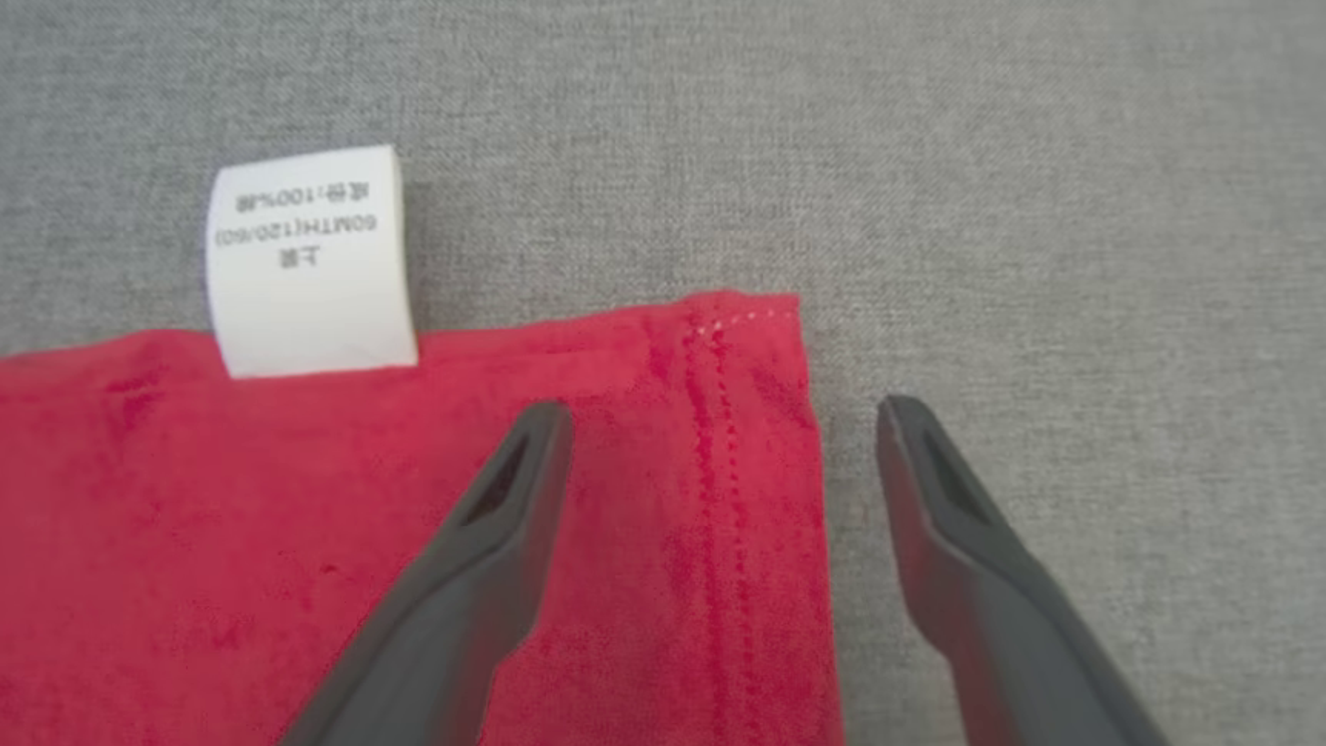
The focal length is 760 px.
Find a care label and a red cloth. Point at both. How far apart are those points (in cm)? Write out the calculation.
Care label: pixel (306, 220), depth ≈ 10.5 cm
Red cloth: pixel (74, 543), depth ≈ 10.5 cm
Offset across the image ≈ 5.7 cm
Depth offset = 10.5 − 10.5 = 0.0 cm
Total distance = √(offset across the image² + depth offset²) = √(5.7² + 0.0²) = 5.7 cm
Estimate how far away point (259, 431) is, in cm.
11.0
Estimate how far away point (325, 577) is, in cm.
10.7
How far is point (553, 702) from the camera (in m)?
0.10
